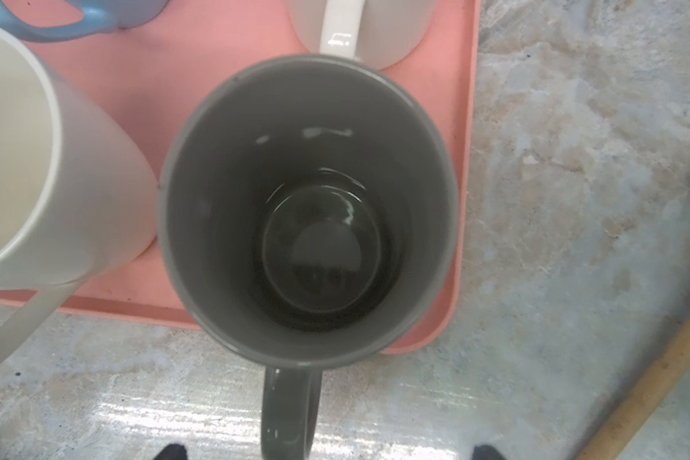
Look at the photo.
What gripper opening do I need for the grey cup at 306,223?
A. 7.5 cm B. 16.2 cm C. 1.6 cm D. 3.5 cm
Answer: A.
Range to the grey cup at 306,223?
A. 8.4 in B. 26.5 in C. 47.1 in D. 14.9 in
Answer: A.
